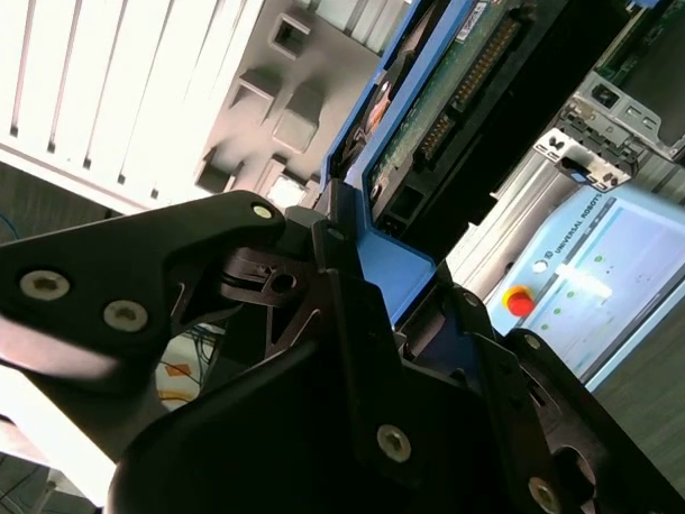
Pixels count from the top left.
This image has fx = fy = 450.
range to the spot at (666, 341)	1702 millimeters
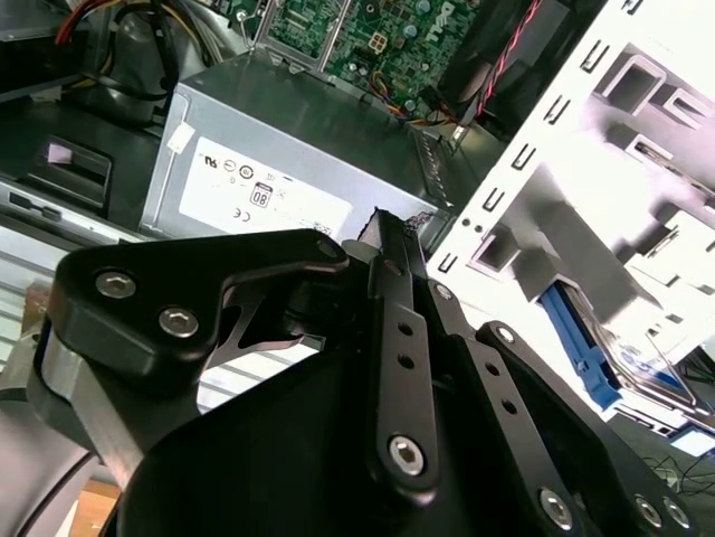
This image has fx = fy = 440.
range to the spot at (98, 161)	212 millimeters
